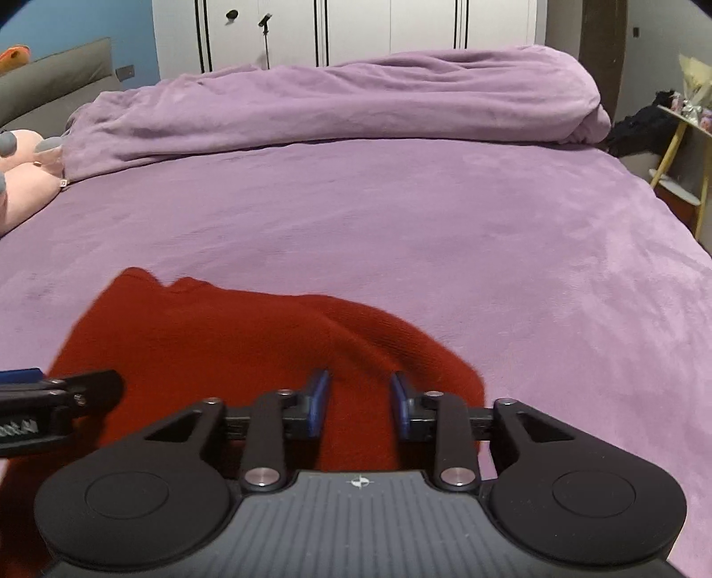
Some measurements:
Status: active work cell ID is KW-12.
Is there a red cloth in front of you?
Yes, there is.
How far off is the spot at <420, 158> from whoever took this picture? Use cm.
45.7 centimeters
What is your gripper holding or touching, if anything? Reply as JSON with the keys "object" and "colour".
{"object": "cloth", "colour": "red"}
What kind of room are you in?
I am in what looks like a bedroom.
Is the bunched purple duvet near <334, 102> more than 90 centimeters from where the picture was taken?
no
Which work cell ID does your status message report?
The status message reports work cell ID KW-12.
